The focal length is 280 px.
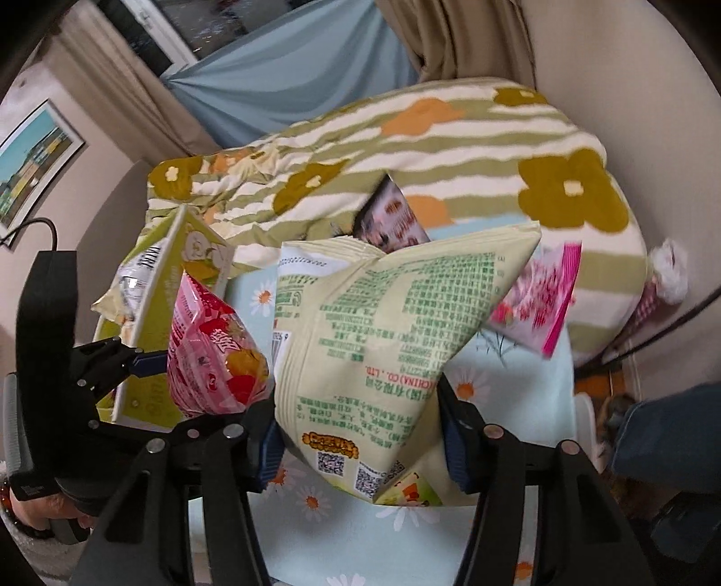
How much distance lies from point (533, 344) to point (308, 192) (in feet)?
2.387

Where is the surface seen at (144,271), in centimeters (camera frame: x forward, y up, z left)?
(26.0, 4.4, 26.3)

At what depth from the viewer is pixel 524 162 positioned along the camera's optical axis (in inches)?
19.92

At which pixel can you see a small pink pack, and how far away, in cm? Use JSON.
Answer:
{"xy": [536, 302], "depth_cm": 18.6}

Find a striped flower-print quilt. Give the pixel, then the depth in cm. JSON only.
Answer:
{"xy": [406, 148], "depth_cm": 67.0}

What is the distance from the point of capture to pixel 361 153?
71.6 centimetres

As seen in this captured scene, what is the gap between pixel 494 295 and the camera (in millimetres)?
69

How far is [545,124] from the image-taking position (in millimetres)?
522

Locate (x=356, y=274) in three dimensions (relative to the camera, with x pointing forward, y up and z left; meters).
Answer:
(0.098, 0.012, 0.002)

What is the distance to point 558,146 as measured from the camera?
0.472 m

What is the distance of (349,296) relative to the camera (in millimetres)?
90

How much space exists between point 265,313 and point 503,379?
0.918 feet

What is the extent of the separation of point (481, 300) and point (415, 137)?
31.29 inches

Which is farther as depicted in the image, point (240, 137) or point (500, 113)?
point (240, 137)

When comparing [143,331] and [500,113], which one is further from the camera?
[500,113]

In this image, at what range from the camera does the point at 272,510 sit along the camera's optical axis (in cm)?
21.7

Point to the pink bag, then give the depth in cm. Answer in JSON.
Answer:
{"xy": [212, 352], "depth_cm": 14.7}

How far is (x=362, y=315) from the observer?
8.2 cm

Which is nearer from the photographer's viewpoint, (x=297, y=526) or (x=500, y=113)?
(x=297, y=526)

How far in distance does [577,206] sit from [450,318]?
57.6 centimetres
